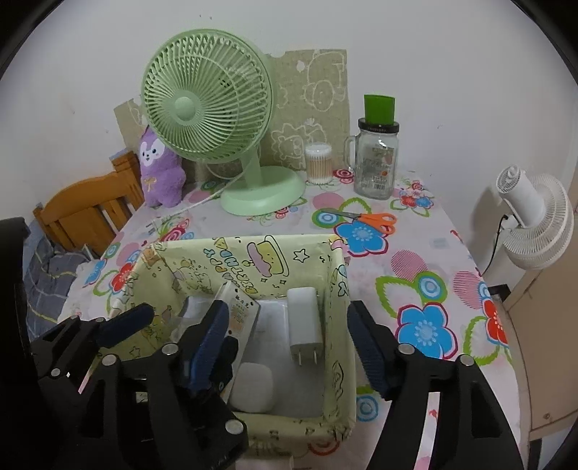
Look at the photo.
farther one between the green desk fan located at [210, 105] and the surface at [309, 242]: The green desk fan located at [210, 105]
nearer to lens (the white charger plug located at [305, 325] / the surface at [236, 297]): The white charger plug located at [305, 325]
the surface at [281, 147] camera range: 47 centimeters
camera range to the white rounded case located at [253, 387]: 16 centimeters
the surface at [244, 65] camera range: 19 centimeters
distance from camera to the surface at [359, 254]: 29 centimeters
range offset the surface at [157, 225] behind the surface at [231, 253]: 21 centimeters
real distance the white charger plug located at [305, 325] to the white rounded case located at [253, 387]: 7 centimeters
